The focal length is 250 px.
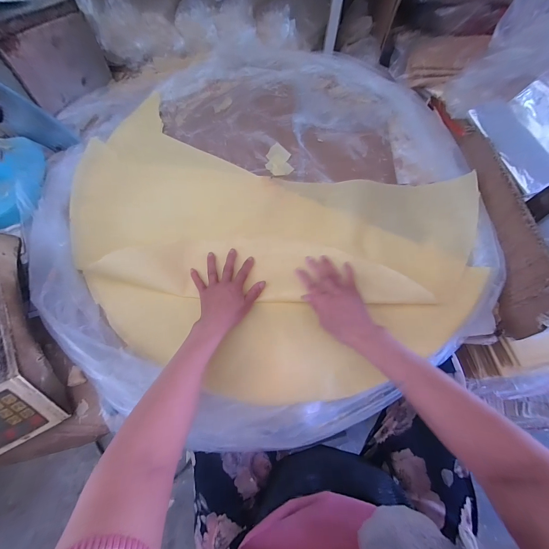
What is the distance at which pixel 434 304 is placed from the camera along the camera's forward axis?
0.44 metres

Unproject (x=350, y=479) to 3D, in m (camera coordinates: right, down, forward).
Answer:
(0.118, 0.318, 0.390)

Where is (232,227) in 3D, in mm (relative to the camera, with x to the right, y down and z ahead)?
(-88, -100, 532)

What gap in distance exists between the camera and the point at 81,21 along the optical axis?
1.985ft

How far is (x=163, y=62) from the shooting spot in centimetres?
71.6

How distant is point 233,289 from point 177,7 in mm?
771

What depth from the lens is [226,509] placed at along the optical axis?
0.39 m

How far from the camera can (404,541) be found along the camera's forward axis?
0.688 feet

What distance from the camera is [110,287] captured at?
456mm

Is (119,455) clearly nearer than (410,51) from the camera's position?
Yes

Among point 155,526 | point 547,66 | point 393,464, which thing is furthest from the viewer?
point 547,66

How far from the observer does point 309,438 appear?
0.39 m

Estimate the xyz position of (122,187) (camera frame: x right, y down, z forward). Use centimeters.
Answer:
(-32.5, -18.7, 53.9)

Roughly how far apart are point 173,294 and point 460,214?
0.57 meters

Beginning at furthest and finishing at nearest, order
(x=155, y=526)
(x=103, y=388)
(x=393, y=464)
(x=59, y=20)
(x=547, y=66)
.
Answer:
(x=59, y=20), (x=547, y=66), (x=393, y=464), (x=103, y=388), (x=155, y=526)

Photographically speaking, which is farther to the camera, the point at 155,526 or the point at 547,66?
the point at 547,66

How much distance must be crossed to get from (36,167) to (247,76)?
0.57 metres

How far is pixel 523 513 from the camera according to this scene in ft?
0.71

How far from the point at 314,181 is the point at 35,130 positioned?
26.18 inches

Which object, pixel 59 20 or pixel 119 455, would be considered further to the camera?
pixel 59 20

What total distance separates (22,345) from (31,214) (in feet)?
0.91

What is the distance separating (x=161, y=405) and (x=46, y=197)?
51.3cm

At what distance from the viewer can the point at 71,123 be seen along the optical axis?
604 mm
